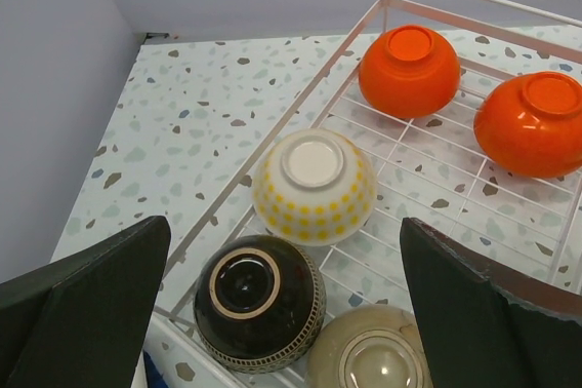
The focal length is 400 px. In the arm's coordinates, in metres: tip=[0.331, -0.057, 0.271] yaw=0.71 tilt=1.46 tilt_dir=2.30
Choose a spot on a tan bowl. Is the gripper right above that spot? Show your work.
Tan bowl: at (371, 359)
Going straight down, the gripper lands at: (325, 331)
Offset right in the image ≈ 0.031 m
Offset up in the image ≈ -0.022 m
Image right, in the arm's axes = (cos(yaw), sin(yaw)) = (cos(0.71), sin(0.71)) = (0.758, 0.652)
Image up, in the arm's axes = (-sin(yaw), cos(yaw)) = (-0.652, 0.758)
Move = offset right * image right + offset up * image up = 0.031 * (0.758, 0.652) + (-0.022) * (-0.652, 0.758) = (0.038, 0.004) m
New position = tip + move = (0.331, -0.057) + (0.038, 0.004) = (0.369, -0.053) m
Length of the move = sqrt(0.038^2 + 0.004^2) = 0.038 m
Lined up (within 0.02 m)? 0.038 >= 0.02, so no
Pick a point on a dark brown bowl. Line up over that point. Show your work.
Dark brown bowl: at (259, 301)
Going straight down, the gripper lands at: (325, 331)
Offset right in the image ≈ -0.045 m
Offset up in the image ≈ 0.017 m
Image right, in the arm's axes = (cos(yaw), sin(yaw)) = (cos(0.71), sin(0.71)) = (0.758, 0.652)
Image up, in the arm's axes = (-sin(yaw), cos(yaw)) = (-0.652, 0.758)
Move = offset right * image right + offset up * image up = -0.045 * (0.758, 0.652) + 0.017 * (-0.652, 0.758) = (-0.045, -0.016) m
New position = tip + move = (0.331, -0.057) + (-0.045, -0.016) = (0.286, -0.073) m
Length of the move = sqrt((-0.045)^2 + (-0.016)^2) = 0.048 m
Already lined up (within 0.02 m)? 0.048 >= 0.02, so no
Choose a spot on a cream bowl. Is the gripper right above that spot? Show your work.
Cream bowl: at (314, 185)
Going straight down, the gripper lands at: (325, 331)
Offset right in the image ≈ -0.003 m
Offset up in the image ≈ 0.110 m
Image right, in the arm's axes = (cos(yaw), sin(yaw)) = (cos(0.71), sin(0.71)) = (0.758, 0.652)
Image up, in the arm's axes = (-sin(yaw), cos(yaw)) = (-0.652, 0.758)
Move = offset right * image right + offset up * image up = -0.003 * (0.758, 0.652) + 0.110 * (-0.652, 0.758) = (-0.074, 0.081) m
New position = tip + move = (0.331, -0.057) + (-0.074, 0.081) = (0.257, 0.024) m
Length of the move = sqrt((-0.074)^2 + 0.081^2) = 0.110 m
Lined up (within 0.02 m)? 0.110 >= 0.02, so no
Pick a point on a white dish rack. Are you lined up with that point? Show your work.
White dish rack: at (432, 159)
Going straight down, the gripper lands at: (325, 331)
Offset right in the image ≈ 0.121 m
Offset up in the image ≈ 0.195 m
Image right, in the arm's axes = (cos(yaw), sin(yaw)) = (cos(0.71), sin(0.71)) = (0.758, 0.652)
Image up, in the arm's axes = (-sin(yaw), cos(yaw)) = (-0.652, 0.758)
Move = offset right * image right + offset up * image up = 0.121 * (0.758, 0.652) + 0.195 * (-0.652, 0.758) = (-0.035, 0.227) m
New position = tip + move = (0.331, -0.057) + (-0.035, 0.227) = (0.296, 0.170) m
Length of the move = sqrt((-0.035)^2 + 0.227^2) = 0.230 m
Lined up (within 0.02 m)? 0.230 >= 0.02, so no
